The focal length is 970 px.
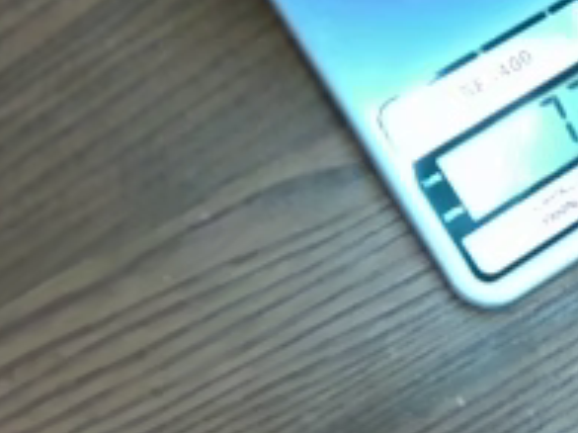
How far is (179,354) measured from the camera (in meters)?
0.276

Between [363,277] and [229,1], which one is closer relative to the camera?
[363,277]

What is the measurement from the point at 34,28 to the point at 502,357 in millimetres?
164

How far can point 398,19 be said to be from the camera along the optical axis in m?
0.264

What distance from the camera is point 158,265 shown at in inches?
11.11

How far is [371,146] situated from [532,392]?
0.263 ft

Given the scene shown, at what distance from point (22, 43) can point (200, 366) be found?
0.352 feet

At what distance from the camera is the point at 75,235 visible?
0.288 m

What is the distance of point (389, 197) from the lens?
0.276 metres

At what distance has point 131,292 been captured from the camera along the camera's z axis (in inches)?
11.09

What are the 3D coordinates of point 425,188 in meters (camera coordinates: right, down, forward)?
(0.037, -0.007, 0.256)

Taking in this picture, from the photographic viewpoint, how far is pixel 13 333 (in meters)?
0.284

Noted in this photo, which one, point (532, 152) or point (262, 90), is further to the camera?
point (262, 90)

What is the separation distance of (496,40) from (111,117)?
4.38 inches

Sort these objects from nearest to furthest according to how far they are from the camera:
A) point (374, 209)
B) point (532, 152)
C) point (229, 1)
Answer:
point (532, 152)
point (374, 209)
point (229, 1)

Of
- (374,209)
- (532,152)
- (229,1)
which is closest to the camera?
(532,152)

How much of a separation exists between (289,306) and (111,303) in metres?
0.047

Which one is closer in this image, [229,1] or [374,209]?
[374,209]

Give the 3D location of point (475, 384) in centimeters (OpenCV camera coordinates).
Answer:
(5.1, 4.6, 26.1)

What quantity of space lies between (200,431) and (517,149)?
0.370ft

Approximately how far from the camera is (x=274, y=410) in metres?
0.269

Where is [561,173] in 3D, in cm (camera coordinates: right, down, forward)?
(7.3, -1.2, 25.3)

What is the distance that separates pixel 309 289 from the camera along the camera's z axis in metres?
0.274
